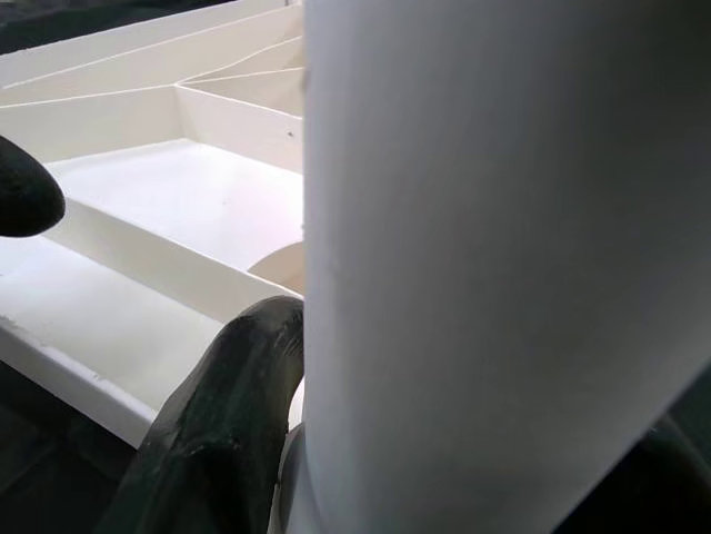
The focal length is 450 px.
(1) Compute the depth of pixel <280, 465> in camera coordinates. [m] Leave out the unit.
Solution: 0.071
(2) Please tell me whether pixel <693, 310> or pixel <118, 308> is farther from the camera.
Solution: pixel <118, 308>
(3) Pixel <253, 450> is how far from the camera, in m? Leave out the unit.
Solution: 0.060
(4) Please tell me whether pixel <591, 297> or pixel <137, 227> is farther from the camera.
Solution: pixel <137, 227>
